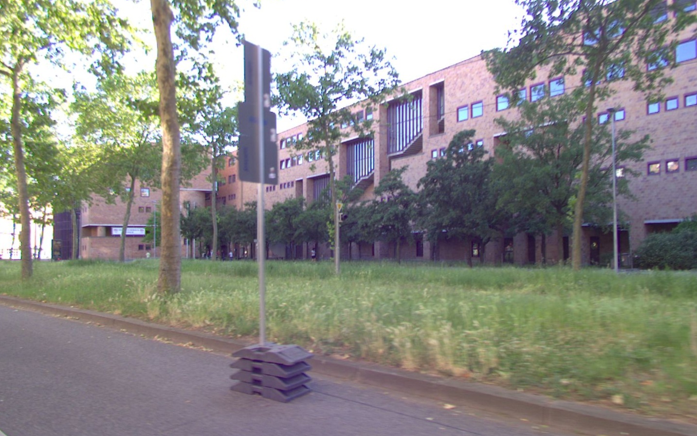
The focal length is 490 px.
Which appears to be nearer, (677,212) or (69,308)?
(69,308)

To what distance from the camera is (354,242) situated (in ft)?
155

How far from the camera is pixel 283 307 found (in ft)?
27.1

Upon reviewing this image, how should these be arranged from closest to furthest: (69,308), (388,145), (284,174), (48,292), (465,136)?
(69,308)
(48,292)
(465,136)
(388,145)
(284,174)

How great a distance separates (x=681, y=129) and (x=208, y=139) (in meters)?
32.6

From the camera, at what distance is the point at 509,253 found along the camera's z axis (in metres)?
49.5

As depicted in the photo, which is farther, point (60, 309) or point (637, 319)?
point (60, 309)

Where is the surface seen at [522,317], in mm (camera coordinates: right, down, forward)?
(2410, 1346, 6764)

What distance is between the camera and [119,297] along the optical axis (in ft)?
41.9

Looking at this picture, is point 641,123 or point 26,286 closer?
point 26,286

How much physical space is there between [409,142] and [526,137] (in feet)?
98.1

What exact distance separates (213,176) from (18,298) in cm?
1900

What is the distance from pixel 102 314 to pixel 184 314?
2437mm

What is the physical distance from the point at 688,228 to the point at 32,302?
36914 millimetres

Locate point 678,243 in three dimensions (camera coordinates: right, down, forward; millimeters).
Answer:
(20955, 1572, 31303)

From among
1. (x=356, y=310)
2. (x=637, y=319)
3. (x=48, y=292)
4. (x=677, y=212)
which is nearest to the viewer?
(x=637, y=319)

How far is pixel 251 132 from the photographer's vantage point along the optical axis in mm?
4963

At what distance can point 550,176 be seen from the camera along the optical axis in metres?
29.2

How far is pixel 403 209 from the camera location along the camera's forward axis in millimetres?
36674

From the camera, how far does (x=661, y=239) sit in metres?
32.0

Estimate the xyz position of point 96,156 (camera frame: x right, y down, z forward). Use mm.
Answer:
(-21165, -5027, 40551)

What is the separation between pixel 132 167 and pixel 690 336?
37032 millimetres

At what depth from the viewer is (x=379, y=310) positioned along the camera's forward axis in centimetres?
744
